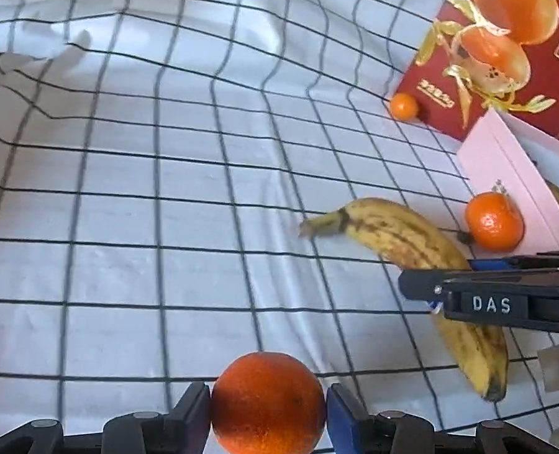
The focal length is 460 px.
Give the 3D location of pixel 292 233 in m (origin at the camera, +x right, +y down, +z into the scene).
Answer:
(0.008, 0.004, 0.284)

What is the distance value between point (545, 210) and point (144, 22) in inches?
13.67

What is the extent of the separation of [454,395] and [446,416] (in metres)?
0.016

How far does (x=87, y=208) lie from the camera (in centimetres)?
24.4

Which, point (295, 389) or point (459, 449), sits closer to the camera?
point (459, 449)

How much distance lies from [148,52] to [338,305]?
0.796 ft

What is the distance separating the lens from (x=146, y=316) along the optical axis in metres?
0.210

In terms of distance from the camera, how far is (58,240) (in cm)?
22.3

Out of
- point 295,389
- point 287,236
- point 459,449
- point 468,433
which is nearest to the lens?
point 459,449

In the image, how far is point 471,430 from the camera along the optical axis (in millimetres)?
222

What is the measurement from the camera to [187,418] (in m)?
0.098

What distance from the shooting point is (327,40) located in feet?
1.368

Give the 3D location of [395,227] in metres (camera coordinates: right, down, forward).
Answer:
(0.071, -0.001, 0.277)

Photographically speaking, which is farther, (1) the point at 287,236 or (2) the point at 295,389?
(1) the point at 287,236

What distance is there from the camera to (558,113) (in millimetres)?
430

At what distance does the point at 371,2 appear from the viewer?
17.64 inches

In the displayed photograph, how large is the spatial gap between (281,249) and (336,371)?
80 millimetres
